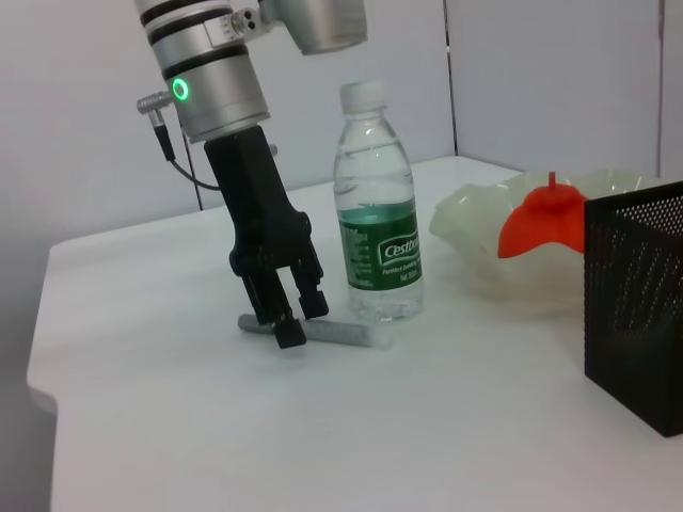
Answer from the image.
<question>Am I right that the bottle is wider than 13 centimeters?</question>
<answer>Nope</answer>
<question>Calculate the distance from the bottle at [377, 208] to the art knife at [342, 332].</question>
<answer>Around 9 centimeters</answer>
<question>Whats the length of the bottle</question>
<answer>Around 18 centimeters</answer>
